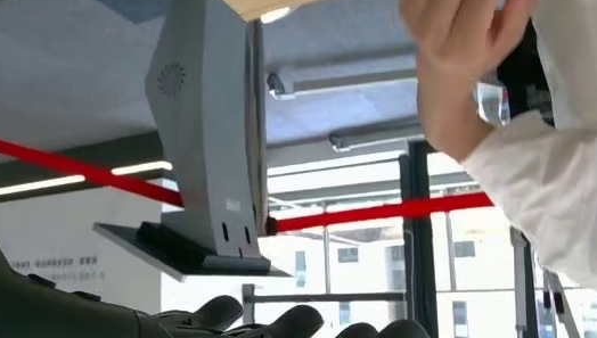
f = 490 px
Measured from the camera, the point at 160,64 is 131.8 cm away.
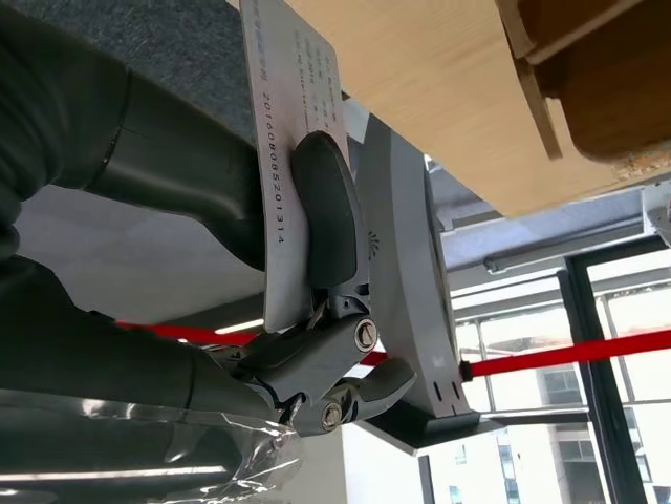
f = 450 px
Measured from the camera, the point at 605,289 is 300.8 cm away.
